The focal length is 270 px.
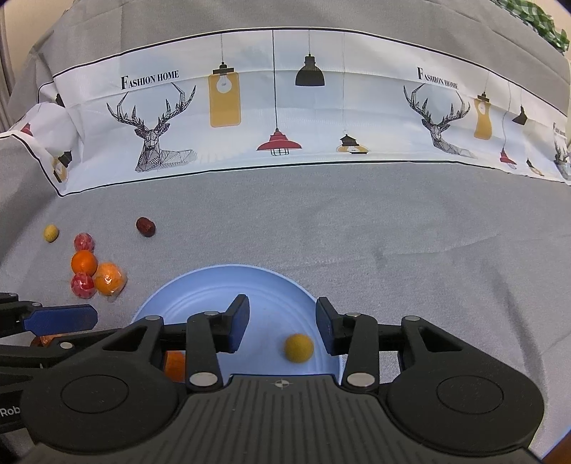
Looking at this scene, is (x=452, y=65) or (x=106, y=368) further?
(x=452, y=65)

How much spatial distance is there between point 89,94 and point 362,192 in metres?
0.57

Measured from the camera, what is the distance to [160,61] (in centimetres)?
39.6

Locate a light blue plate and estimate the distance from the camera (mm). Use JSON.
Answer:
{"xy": [200, 296], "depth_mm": 257}

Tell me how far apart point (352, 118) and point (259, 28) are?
26.0 centimetres

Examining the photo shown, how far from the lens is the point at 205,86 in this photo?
1.440 ft

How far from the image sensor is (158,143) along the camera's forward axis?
0.46m

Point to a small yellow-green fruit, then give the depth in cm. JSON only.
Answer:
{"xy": [298, 348], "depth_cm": 21.2}

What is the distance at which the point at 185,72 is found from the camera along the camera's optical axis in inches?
16.48

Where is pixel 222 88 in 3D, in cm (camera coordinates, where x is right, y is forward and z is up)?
(-11.7, 44.3, 29.0)

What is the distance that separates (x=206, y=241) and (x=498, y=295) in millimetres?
379

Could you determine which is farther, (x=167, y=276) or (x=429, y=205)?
(x=429, y=205)

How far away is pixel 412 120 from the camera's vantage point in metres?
0.49

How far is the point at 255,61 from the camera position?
0.42 meters

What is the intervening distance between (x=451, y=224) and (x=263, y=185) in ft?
0.94

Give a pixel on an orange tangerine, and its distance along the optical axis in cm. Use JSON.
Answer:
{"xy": [175, 364], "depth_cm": 18.1}

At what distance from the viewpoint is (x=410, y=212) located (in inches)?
13.84

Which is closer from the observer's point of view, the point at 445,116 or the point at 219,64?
the point at 219,64

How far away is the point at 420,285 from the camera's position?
271 millimetres

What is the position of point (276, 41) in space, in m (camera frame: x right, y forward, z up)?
(-0.013, 0.398, 0.370)
